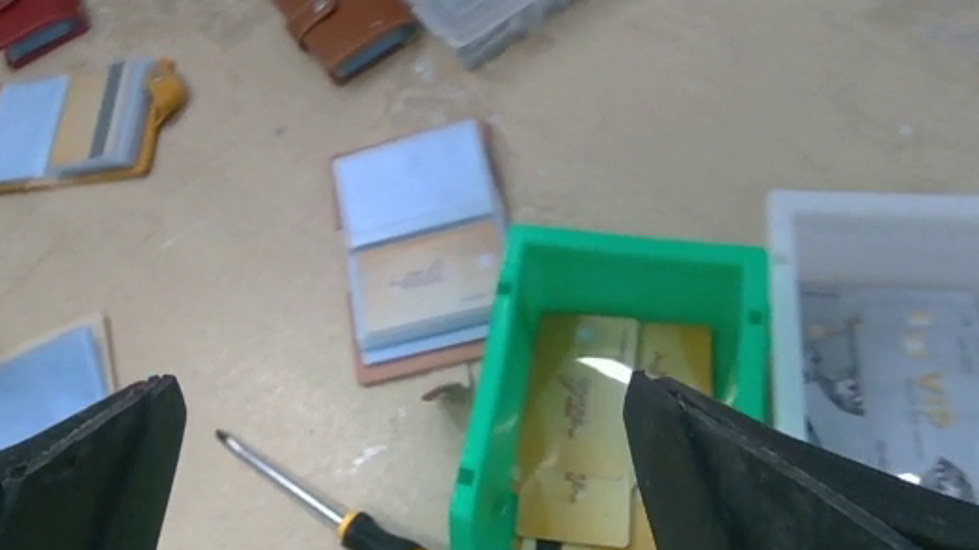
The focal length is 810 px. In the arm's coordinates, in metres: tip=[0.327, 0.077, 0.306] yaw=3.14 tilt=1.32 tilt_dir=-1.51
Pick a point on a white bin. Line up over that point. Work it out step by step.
White bin: pixel (914, 213)
Where the gripper would land: (549, 543)
Error right in the image ≈ 0.179 m
Error up in the image ≈ 0.123 m
Image right, in the arm's axes = (cos(yaw), sin(yaw)) = (cos(3.14), sin(3.14)) = (-1.000, 0.002)
Image up, in the arm's axes = (-sin(yaw), cos(yaw)) = (-0.002, -1.000)
Move = error right · image right + error up · image up = 0.179 · (-1.000, 0.002) + 0.123 · (-0.002, -1.000) = (-0.179, -0.123) m
Goal = tip + move = (0.327, 0.077) + (-0.179, -0.123) = (0.148, -0.046) m
Length of the move = √((-0.179)² + (-0.123)²) = 0.217 m
Already lined up (within 0.02 m)? 0.217 ≥ 0.02, so no
